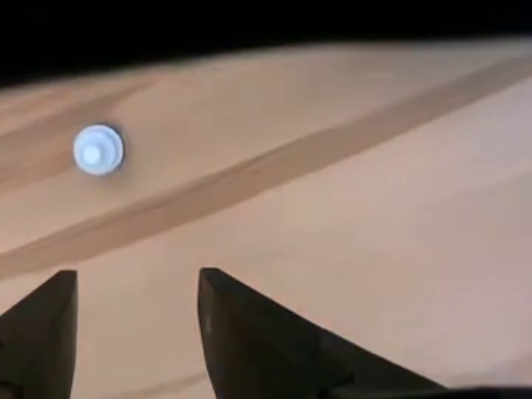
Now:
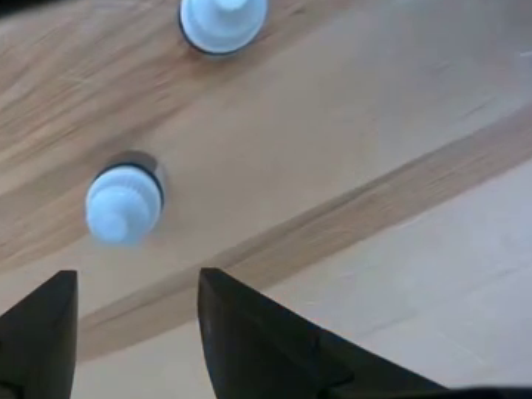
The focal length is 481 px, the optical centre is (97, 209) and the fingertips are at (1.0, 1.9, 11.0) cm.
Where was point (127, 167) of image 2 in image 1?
[103, 126]
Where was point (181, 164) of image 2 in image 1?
[140, 126]
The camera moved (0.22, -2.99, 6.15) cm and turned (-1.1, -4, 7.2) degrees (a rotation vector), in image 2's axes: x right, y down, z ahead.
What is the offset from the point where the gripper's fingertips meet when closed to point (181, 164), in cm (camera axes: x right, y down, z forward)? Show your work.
Match in image 1: (140, 126)
Lens distortion: small
Corrected for the turn = (140, 126) rotated by (1.1, 4, -7.2) degrees = (163, 109)
Parallax in y = 109 - 164 = -55 px
Pixels from centre = 109 - 209 = -100 px
Depth = (focal length × move down - pixels from centre × move ahead) / parallax = (481 × (-2.99) - (-100) × 6.15) / (-55) = (-1438.19 - (-615)) / (-55) = -823.19 / (-55) = 15.0 cm
Right of the camera = (x - centre x) × depth / focal length = (181 - 97) × 15.0 / 481 = 2.6 cm
Down from the camera = (y - centre y) × depth / focal length = (164 - 209) × 15.0 / 481 = -1.4 cm
Offset = (right, down, depth) - fingertips = (2.6, -1.4, 15.0) - (1.0, 1.9, 11.0) = (1.6, -3.3, 4.0) cm
Between the fingers? no
